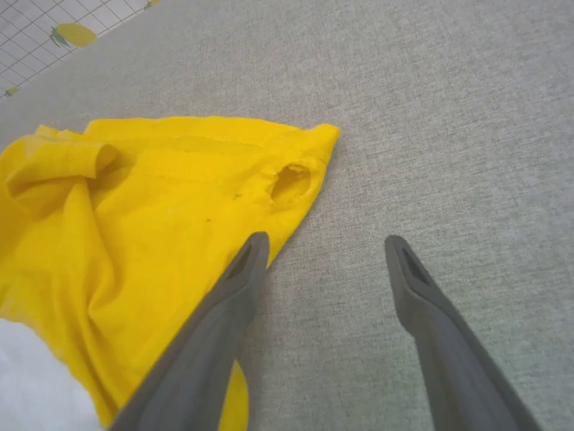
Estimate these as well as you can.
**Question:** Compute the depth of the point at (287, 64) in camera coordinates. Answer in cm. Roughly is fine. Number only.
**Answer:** 18

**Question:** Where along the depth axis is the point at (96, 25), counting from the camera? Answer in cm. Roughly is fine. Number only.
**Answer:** 81

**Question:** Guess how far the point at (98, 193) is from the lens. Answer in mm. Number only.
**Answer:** 167

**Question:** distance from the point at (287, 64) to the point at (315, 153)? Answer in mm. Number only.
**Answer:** 79

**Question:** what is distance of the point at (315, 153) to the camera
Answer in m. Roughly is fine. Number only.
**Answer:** 0.13

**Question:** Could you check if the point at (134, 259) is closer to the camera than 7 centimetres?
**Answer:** No.

